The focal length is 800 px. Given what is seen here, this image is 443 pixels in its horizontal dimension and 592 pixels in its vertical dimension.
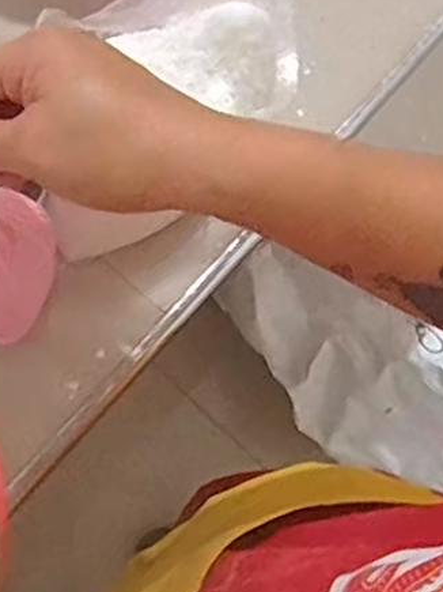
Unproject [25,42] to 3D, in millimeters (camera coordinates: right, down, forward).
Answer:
(-73, -95, 290)

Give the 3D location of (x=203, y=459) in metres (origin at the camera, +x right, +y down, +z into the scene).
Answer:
(-0.032, 0.259, 1.302)

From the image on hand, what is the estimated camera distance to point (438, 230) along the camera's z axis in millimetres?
303

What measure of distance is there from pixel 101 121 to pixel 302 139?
7.4cm

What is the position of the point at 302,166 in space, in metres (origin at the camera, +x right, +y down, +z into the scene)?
(0.029, -0.047, 0.297)

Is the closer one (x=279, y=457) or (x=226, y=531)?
(x=226, y=531)

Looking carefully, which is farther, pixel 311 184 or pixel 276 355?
pixel 276 355

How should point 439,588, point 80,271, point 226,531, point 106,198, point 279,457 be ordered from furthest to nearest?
point 279,457
point 80,271
point 226,531
point 106,198
point 439,588

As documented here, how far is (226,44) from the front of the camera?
0.45 metres

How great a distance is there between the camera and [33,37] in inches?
11.43

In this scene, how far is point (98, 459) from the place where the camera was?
1.32 metres

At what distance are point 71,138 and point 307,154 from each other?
8.7 centimetres

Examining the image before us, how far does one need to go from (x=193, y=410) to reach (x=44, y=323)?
83.0 centimetres

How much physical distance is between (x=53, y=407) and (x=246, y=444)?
84.0cm

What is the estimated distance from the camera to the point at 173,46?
1.446 ft

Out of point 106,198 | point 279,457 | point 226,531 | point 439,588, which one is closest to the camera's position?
point 439,588

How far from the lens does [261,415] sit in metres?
1.23

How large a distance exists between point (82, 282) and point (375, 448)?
0.75 metres

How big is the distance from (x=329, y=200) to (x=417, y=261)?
0.132ft

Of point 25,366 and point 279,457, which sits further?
point 279,457

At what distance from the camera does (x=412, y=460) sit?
3.621 ft

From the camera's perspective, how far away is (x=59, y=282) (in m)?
0.47

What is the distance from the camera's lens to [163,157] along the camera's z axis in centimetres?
28.9
